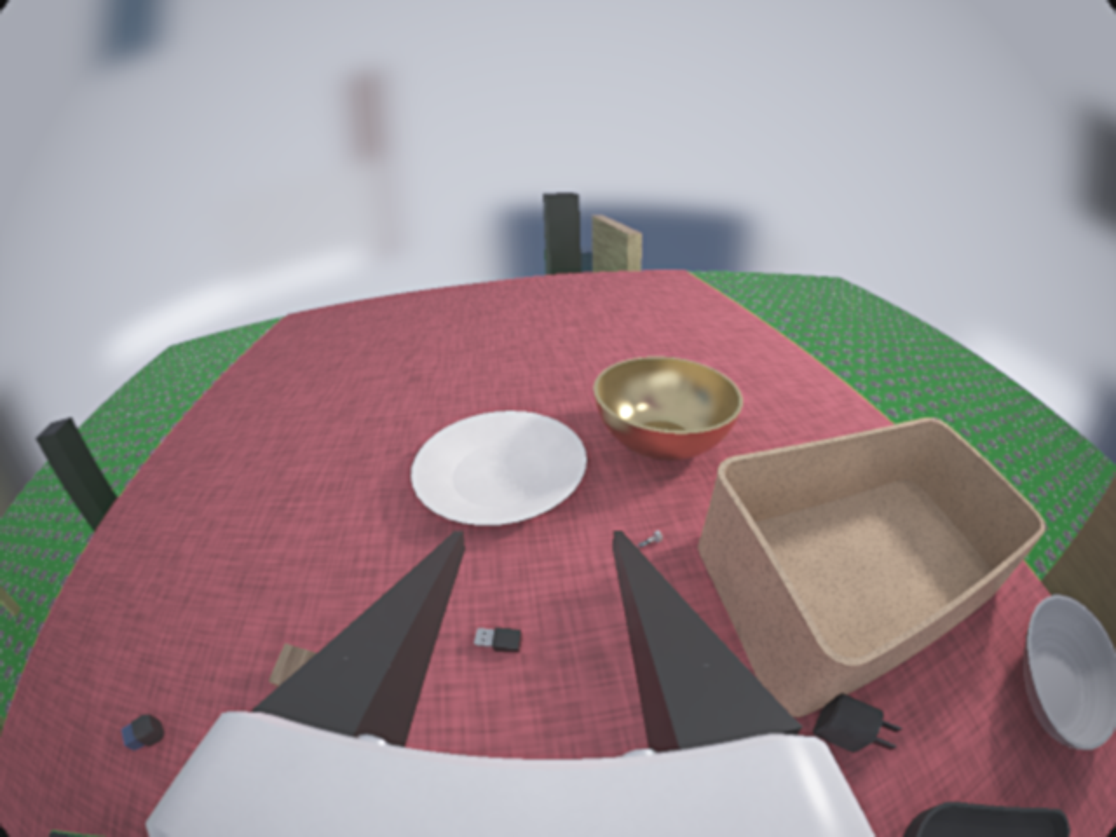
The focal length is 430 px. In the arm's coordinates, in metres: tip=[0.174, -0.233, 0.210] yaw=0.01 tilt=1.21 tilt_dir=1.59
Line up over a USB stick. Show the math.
USB stick: at (499, 639)
Spot straight below the gripper: (556, 696)
Error right in the picture ≈ -0.036 m
Error up in the picture ≈ 0.036 m
Picture right, in the arm's axes = (cos(yaw), sin(yaw)) = (cos(0.01), sin(0.01)) = (1.000, 0.010)
Picture up, in the arm's axes = (-sin(yaw), cos(yaw)) = (-0.010, 1.000)
Move = error right * picture right + error up * picture up = -0.036 * (1.000, 0.010) + 0.036 * (-0.010, 1.000) = (-0.036, 0.036) m
Goal = tip + move = (0.174, -0.233) + (-0.036, 0.036) = (0.138, -0.197) m
Length of the move = sqrt((-0.036)^2 + 0.036^2) = 0.051 m
Lined up before the move (within 0.02 m)? 0.051 >= 0.02, so no
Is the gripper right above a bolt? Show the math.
Bolt: at (654, 537)
Spot straight below the gripper: (556, 696)
Error right in the picture ≈ 0.077 m
Error up in the picture ≈ 0.122 m
Picture right, in the arm's axes = (cos(yaw), sin(yaw)) = (cos(0.01), sin(0.01)) = (1.000, 0.010)
Picture up, in the arm's axes = (-sin(yaw), cos(yaw)) = (-0.010, 1.000)
Move = error right * picture right + error up * picture up = 0.077 * (1.000, 0.010) + 0.122 * (-0.010, 1.000) = (0.076, 0.123) m
Goal = tip + move = (0.174, -0.233) + (0.076, 0.123) = (0.250, -0.110) m
Length of the move = sqrt(0.076^2 + 0.123^2) = 0.145 m
Lined up (within 0.02 m)? 0.145 >= 0.02, so no
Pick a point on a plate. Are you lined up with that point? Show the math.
Plate: at (499, 468)
Spot straight below the gripper: (556, 696)
Error right in the picture ≈ -0.053 m
Error up in the picture ≈ 0.217 m
Picture right, in the arm's axes = (cos(yaw), sin(yaw)) = (cos(0.01), sin(0.01)) = (1.000, 0.010)
Picture up, in the arm's axes = (-sin(yaw), cos(yaw)) = (-0.010, 1.000)
Move = error right * picture right + error up * picture up = -0.053 * (1.000, 0.010) + 0.217 * (-0.010, 1.000) = (-0.055, 0.216) m
Goal = tip + move = (0.174, -0.233) + (-0.055, 0.216) = (0.119, -0.017) m
Length of the move = sqrt((-0.055)^2 + 0.216^2) = 0.223 m
Lined up (within 0.02 m)? 0.223 >= 0.02, so no
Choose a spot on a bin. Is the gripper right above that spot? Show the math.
Bin: at (858, 551)
Spot straight below the gripper: (556, 696)
Error right in the picture ≈ 0.254 m
Error up in the picture ≈ 0.082 m
Picture right, in the arm's axes = (cos(yaw), sin(yaw)) = (cos(0.01), sin(0.01)) = (1.000, 0.010)
Picture up, in the arm's axes = (-sin(yaw), cos(yaw)) = (-0.010, 1.000)
Move = error right * picture right + error up * picture up = 0.254 * (1.000, 0.010) + 0.082 * (-0.010, 1.000) = (0.253, 0.085) m
Goal = tip + move = (0.174, -0.233) + (0.253, 0.085) = (0.427, -0.148) m
Length of the move = sqrt(0.253^2 + 0.085^2) = 0.267 m
Lined up (within 0.02 m)? 0.267 >= 0.02, so no
